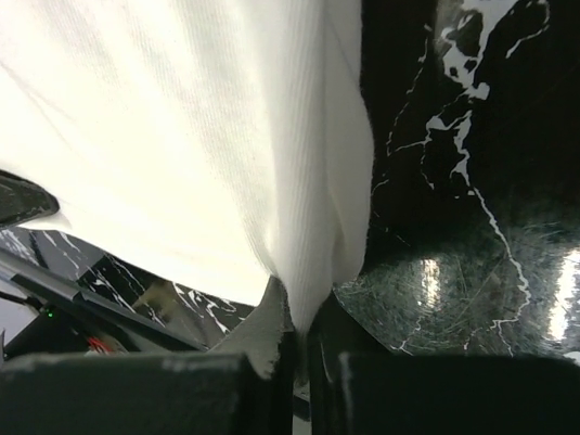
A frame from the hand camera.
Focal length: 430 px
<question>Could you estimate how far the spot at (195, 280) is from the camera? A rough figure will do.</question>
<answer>Looks like 19 cm.</answer>
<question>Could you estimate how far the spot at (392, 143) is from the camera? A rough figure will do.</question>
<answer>Looks like 9 cm.</answer>
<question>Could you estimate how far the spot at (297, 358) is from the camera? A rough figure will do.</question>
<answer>Looks like 8 cm.</answer>
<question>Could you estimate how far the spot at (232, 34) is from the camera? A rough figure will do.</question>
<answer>Looks like 9 cm.</answer>
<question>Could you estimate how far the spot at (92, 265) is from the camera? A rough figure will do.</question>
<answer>Looks like 30 cm.</answer>
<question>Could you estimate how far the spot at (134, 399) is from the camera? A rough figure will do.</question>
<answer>Looks like 3 cm.</answer>
